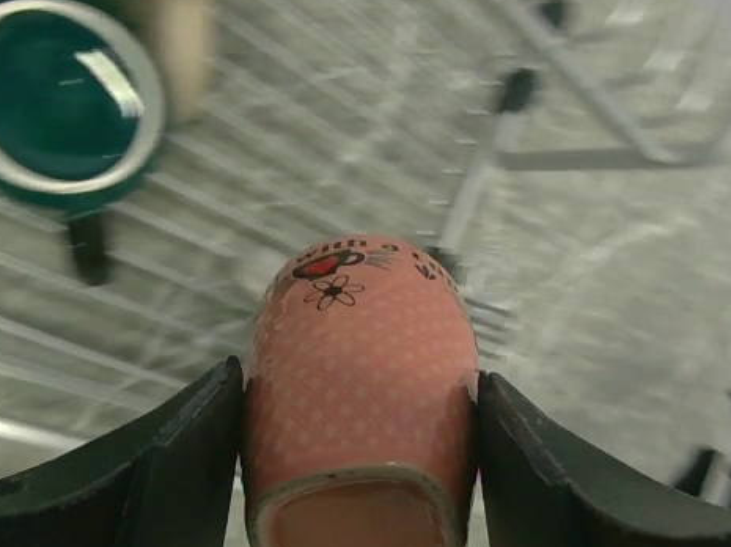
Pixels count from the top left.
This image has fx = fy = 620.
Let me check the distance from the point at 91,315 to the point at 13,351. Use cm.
4.5cm.
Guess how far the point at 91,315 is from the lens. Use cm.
36.8cm.
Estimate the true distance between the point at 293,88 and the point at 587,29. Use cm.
28.8cm.
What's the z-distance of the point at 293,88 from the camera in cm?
41.3cm.
